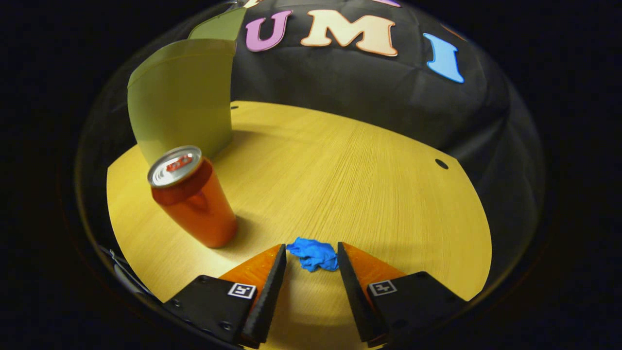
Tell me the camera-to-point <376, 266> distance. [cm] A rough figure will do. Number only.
9
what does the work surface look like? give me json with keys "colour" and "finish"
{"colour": "light yellow-tan", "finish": "wood grain"}
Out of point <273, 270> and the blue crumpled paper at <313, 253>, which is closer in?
point <273, 270>
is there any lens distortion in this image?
yes, strong fisheye distortion
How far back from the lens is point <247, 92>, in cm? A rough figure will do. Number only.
55
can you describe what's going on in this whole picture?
a two-fingered gripper is reaching over a light wooden table, with a crumpled blue piece of material between its fingertips. an orange-red drink can stands to the left, near an upright yellow-green object. behind the table is a dark backdrop with big colourful letters on it.
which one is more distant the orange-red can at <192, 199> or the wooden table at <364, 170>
wooden table
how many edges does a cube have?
twelve
